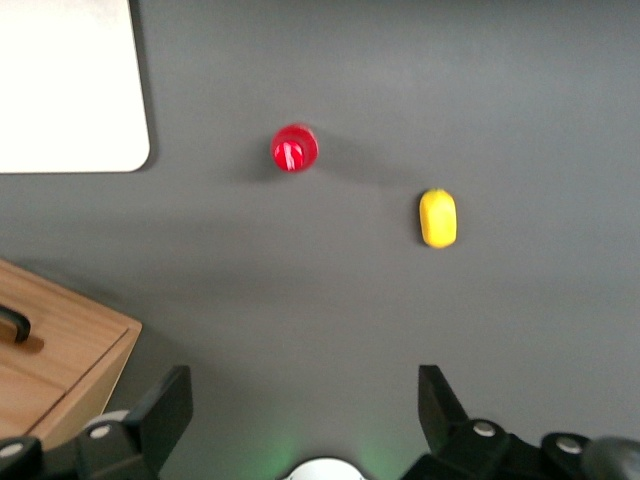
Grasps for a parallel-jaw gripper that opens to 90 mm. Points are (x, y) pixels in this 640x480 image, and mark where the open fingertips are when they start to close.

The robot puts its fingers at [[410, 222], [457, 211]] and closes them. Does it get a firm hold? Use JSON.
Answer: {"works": true}

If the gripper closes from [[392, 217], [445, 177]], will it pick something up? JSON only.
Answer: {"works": false, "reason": "slips"}

